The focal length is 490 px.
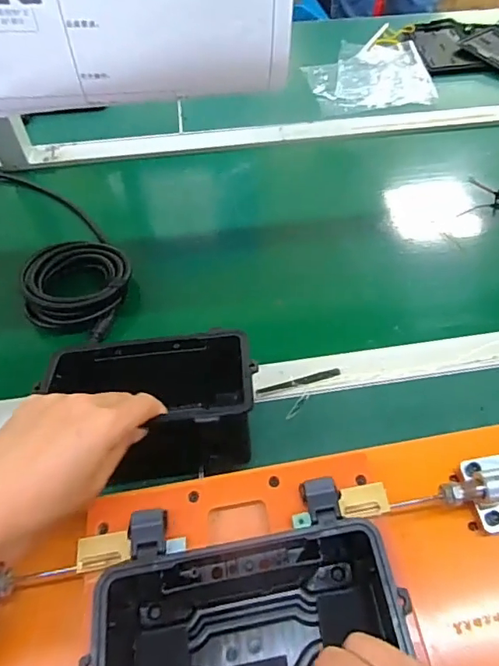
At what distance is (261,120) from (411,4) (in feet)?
3.573

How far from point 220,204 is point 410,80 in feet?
3.460

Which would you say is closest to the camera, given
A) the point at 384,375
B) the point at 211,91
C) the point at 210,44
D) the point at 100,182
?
the point at 210,44

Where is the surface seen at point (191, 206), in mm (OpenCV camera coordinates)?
(-206, -468, 1788)

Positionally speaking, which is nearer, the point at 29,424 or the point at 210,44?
the point at 210,44

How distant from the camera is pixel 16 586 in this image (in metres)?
0.324

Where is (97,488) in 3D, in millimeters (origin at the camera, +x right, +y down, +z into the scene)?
(-99, 101, 338)

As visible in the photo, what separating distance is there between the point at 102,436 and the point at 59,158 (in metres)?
0.581

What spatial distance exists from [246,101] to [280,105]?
60mm

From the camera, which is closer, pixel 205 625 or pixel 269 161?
pixel 205 625

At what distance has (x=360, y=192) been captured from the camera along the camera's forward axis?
1.708m

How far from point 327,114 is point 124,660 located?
0.778 metres

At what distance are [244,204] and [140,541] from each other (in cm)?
161.0

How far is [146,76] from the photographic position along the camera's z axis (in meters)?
0.265

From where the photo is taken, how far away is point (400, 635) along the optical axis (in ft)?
0.929

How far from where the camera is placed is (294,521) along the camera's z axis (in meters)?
0.324

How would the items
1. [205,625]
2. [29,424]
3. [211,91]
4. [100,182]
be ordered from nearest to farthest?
[211,91], [29,424], [205,625], [100,182]

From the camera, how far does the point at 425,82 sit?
0.809 metres

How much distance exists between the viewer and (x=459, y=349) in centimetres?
52.3

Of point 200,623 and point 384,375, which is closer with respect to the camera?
point 200,623

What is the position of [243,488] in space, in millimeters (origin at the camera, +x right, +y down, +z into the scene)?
(-3, 107, 350)

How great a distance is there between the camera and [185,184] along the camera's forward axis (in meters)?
1.728

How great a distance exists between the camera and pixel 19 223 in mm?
784
